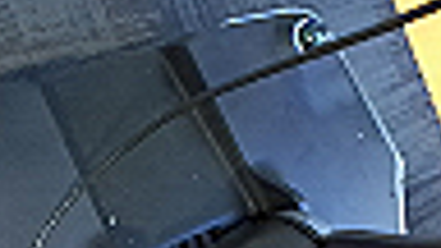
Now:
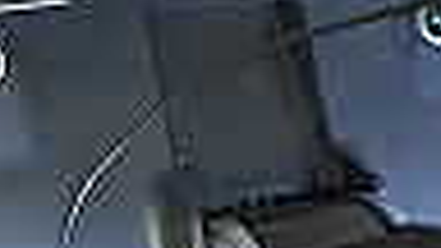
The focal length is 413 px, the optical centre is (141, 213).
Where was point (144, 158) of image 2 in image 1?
[74, 229]
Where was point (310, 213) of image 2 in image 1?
[243, 246]
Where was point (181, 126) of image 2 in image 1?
[104, 187]
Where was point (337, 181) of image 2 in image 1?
[262, 202]
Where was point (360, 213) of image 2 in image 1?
[288, 233]
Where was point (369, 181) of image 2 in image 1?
[290, 199]
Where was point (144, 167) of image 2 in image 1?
[76, 238]
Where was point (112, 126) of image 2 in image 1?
[35, 205]
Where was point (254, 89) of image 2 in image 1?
[165, 134]
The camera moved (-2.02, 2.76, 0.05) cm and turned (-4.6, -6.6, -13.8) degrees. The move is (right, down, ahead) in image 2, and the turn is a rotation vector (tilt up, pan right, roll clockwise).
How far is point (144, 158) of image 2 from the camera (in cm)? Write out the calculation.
In image 1: (74, 229)
Lens distortion: small
Corrected for the turn = (74, 229) rotated by (4.6, 6.6, 13.8) degrees = (124, 186)
Disparity in y = 186 - 158 = 28 px
Pixels from centre = 186 - 213 = -27 px
Depth = (focal length * move down - pixels from centre * move ahead) / disparity = (413 * 2.76 - (-27) * 0.05) / 28 = (1139.88 - (-1.35)) / 28 = 1141.23 / 28 = 40.8 cm
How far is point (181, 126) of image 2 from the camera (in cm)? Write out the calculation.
In image 1: (104, 187)
Lens distortion: small
Corrected for the turn = (104, 187) rotated by (4.6, 6.6, 13.8) degrees = (162, 151)
Disparity in y = 151 - 126 = 25 px
Pixels from centre = 151 - 213 = -62 px
Depth = (focal length * move down - pixels from centre * move ahead) / disparity = (413 * 2.76 - (-62) * 0.05) / 25 = (1139.88 - (-3.1)) / 25 = 1142.98 / 25 = 45.7 cm
